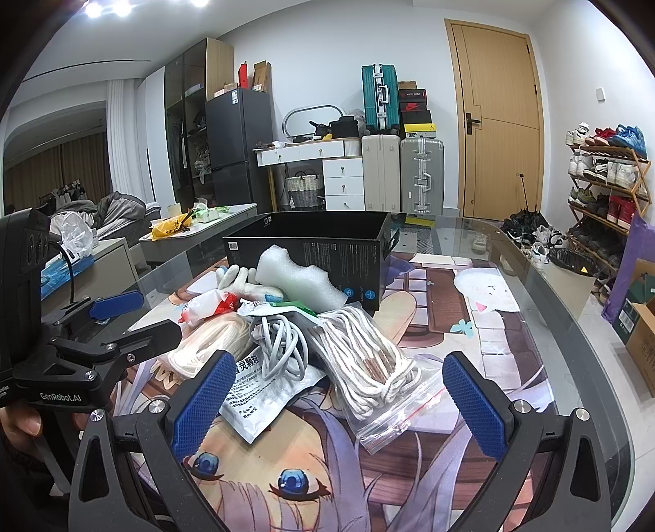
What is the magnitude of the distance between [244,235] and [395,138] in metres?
1.845

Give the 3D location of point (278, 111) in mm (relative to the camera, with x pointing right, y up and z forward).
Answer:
(-663, 1845, 2183)

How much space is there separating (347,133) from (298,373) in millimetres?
2143

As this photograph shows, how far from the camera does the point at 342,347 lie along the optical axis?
0.574 ft

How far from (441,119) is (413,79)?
489 millimetres

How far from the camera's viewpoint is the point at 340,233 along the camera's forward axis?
33.4 centimetres

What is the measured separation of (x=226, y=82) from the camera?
76.17 inches

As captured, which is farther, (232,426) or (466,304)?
(466,304)

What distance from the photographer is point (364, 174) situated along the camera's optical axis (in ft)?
6.302

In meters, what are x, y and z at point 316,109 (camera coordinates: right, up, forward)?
(-0.229, 1.721, 2.044)

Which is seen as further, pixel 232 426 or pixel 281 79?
pixel 281 79

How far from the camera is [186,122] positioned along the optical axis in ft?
6.716

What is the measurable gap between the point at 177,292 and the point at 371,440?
32.7 centimetres

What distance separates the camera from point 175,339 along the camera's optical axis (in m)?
0.129

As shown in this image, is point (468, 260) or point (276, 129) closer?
point (468, 260)

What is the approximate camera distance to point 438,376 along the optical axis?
171mm

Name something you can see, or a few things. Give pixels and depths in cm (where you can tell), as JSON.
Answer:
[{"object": "wooden door", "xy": [497, 122], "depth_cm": 167.8}, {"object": "shoe rack", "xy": [605, 172]}, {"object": "dark fridge", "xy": [240, 147], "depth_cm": 202.0}]

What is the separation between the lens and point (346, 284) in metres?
0.245
